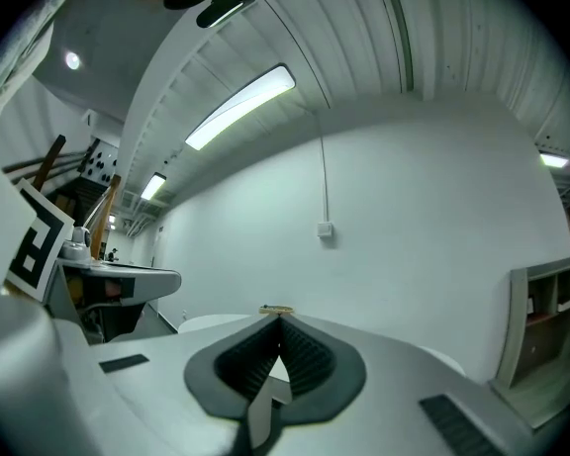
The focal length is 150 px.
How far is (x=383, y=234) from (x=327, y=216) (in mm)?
332

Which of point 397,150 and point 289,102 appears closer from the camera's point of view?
point 397,150

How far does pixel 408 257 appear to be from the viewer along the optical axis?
607 millimetres

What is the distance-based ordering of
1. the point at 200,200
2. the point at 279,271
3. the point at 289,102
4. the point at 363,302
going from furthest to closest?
the point at 200,200 > the point at 289,102 > the point at 279,271 > the point at 363,302

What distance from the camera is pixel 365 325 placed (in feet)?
2.018

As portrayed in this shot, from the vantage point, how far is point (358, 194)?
81.4 cm

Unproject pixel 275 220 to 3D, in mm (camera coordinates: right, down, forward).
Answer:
(-67, -57, 1071)

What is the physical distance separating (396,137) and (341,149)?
1.201ft

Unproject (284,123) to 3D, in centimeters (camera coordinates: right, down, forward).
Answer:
(0.3, -103.4, 132.2)

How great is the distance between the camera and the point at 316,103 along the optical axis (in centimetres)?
118.3

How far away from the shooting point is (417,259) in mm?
582

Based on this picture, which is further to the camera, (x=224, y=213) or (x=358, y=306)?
(x=224, y=213)

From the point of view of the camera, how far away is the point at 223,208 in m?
1.454

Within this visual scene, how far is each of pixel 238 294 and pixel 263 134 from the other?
157.0cm

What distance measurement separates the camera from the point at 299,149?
3.702 ft

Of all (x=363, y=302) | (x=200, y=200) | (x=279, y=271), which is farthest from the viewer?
(x=200, y=200)

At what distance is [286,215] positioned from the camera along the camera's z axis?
1.031 meters

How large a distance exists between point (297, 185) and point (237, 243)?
681mm

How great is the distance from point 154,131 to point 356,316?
278.5 cm

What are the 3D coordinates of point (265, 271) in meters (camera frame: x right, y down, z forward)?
(-0.134, 0.303, 1.004)

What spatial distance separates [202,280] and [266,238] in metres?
0.915

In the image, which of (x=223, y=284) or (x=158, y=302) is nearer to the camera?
(x=223, y=284)

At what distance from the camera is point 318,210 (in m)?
0.921
